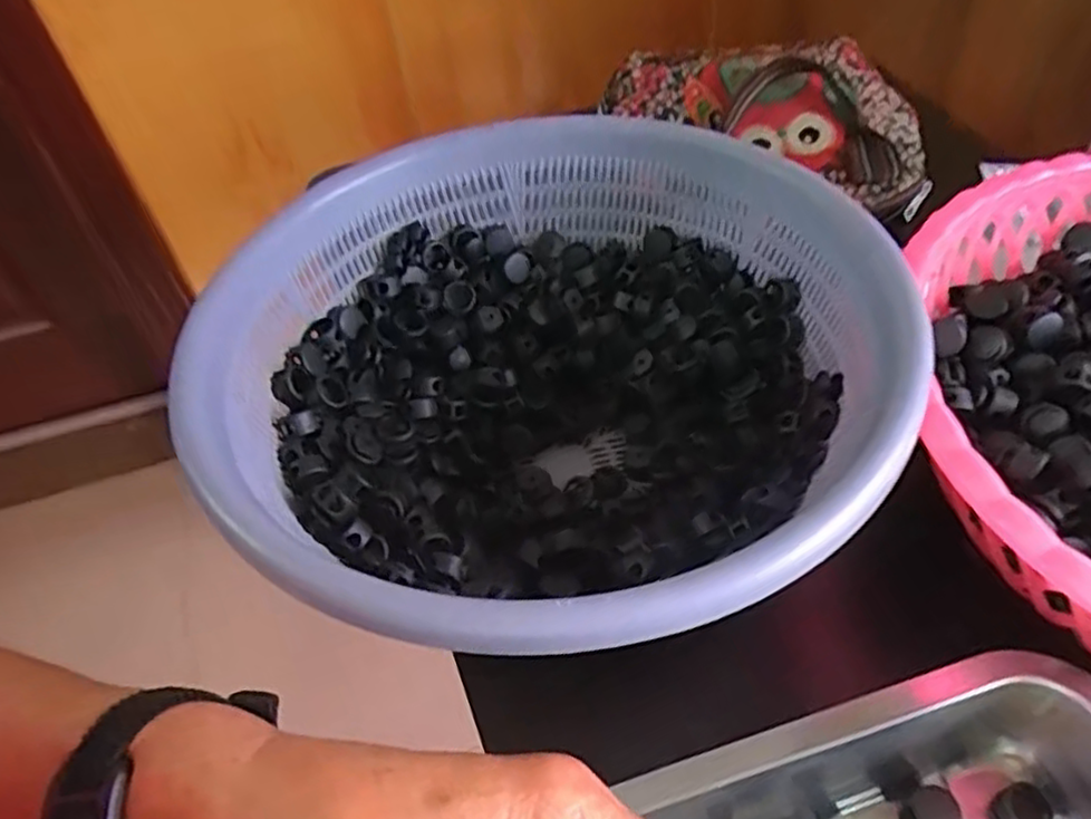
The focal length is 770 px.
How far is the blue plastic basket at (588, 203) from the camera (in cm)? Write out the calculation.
Edges: (167, 388), (929, 384)
Actual size ≈ 34.0 cm
Size in the image = sqrt((929 - 167)^2 + (388 - 384)^2) = 762 px
Depth = focal length * actual size / size in the image = 770 * 34.0 / 762 = 34.4 cm
